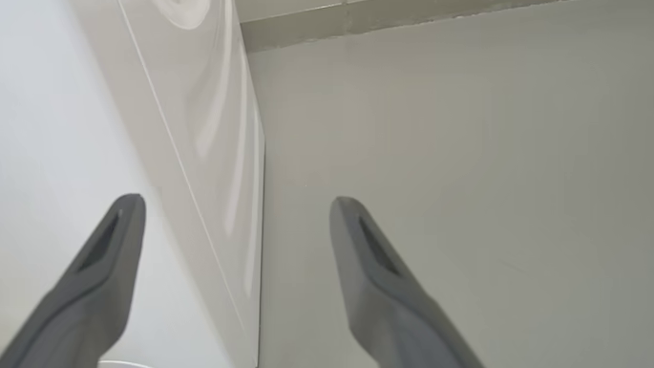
| distant one of the surface at (x=271, y=319), the surface at (x=507, y=122) | The surface at (x=507, y=122) |
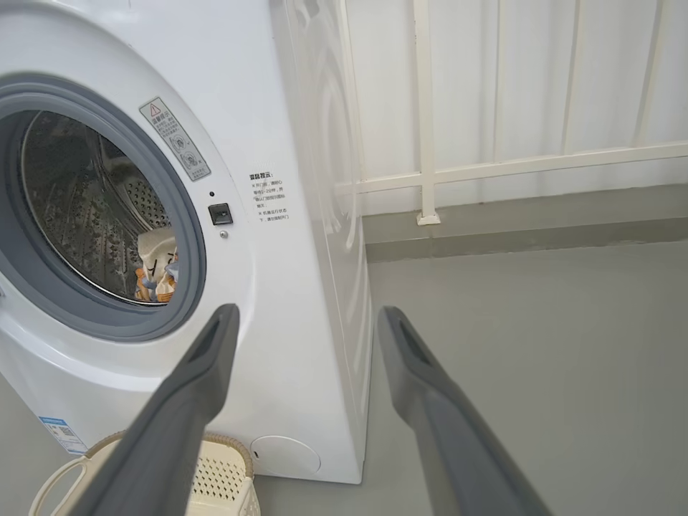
| distant one of the surface at (x=76, y=214), the white railing near (x=427, y=108) | The white railing near (x=427, y=108) |
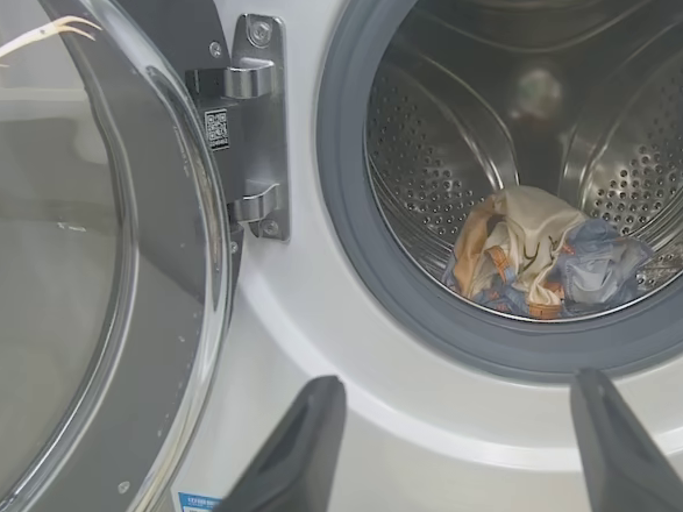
| distant one of the surface at (x=175, y=314), the surface at (x=433, y=510) | The surface at (x=433, y=510) |
